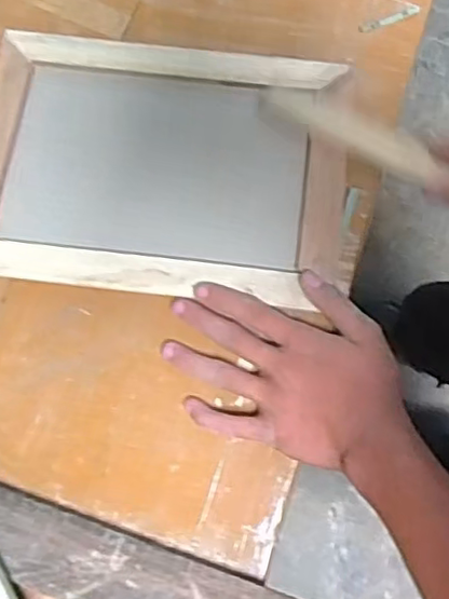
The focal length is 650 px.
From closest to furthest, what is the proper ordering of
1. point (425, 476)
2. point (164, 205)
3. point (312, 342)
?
1. point (425, 476)
2. point (312, 342)
3. point (164, 205)

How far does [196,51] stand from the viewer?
53.6 centimetres

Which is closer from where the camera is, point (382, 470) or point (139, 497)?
point (382, 470)

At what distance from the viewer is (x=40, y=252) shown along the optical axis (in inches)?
20.34

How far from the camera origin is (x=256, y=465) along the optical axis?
1.577 ft

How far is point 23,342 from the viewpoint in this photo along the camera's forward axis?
515 mm

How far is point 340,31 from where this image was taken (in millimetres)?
539

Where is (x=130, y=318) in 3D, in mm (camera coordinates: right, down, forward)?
(-70, 13, 509)

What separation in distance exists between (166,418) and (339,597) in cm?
87.3

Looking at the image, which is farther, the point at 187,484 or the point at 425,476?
the point at 187,484

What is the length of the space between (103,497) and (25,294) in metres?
0.160

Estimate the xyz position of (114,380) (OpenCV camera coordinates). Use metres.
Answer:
(-0.079, 0.057, 0.502)

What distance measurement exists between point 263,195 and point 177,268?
88mm

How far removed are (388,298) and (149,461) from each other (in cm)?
86.5

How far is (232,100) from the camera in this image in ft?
1.719

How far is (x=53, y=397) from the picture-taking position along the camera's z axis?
503 mm

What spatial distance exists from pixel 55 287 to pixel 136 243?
0.225 ft

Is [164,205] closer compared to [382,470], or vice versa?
[382,470]

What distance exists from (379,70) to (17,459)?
412 mm

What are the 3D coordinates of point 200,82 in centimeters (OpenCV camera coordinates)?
(-2.1, -18.1, 53.2)

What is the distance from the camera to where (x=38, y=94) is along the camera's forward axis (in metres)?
0.545

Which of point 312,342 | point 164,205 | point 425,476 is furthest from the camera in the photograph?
point 164,205

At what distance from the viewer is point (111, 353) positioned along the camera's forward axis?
0.505 meters
